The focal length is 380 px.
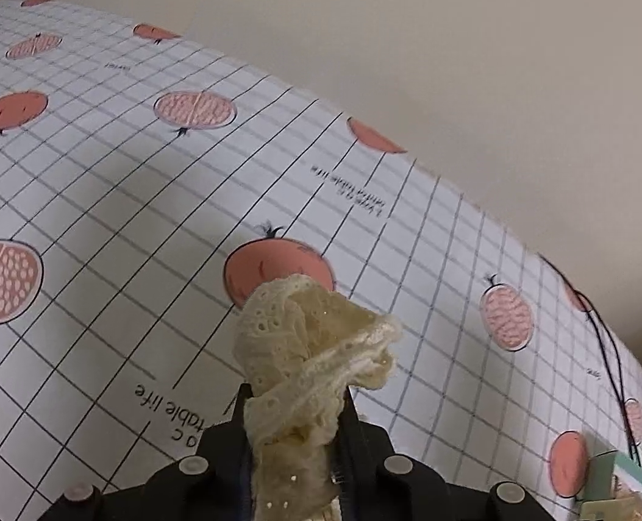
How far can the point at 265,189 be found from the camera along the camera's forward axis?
27.3cm

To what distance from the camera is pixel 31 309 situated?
16.4 centimetres

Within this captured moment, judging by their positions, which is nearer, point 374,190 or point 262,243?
point 262,243

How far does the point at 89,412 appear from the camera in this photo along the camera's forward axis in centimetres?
15.0

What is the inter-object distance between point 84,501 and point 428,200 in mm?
339

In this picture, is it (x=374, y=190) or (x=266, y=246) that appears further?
(x=374, y=190)

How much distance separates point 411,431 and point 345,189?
19.2 centimetres

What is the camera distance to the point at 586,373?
305 mm

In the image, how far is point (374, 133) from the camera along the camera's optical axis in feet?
1.216

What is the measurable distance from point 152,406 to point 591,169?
1.546ft

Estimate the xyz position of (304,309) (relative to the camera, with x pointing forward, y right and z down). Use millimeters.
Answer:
(127, -6, 17)

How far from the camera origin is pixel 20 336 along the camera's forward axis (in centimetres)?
15.4

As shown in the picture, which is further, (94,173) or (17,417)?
(94,173)

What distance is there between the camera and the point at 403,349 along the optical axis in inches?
9.40

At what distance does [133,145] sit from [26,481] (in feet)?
0.791

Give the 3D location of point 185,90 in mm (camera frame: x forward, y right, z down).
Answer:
(312, -124, -165)

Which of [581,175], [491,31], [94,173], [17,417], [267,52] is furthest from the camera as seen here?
[267,52]

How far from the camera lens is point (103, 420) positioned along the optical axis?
15.1 centimetres

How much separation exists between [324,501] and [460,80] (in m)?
0.408

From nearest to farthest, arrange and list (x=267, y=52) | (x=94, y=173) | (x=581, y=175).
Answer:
(x=94, y=173) < (x=581, y=175) < (x=267, y=52)

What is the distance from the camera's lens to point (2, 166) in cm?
20.3

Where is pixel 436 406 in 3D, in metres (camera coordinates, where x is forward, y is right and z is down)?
(0.225, 0.078, 0.093)

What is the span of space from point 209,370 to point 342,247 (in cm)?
13.0
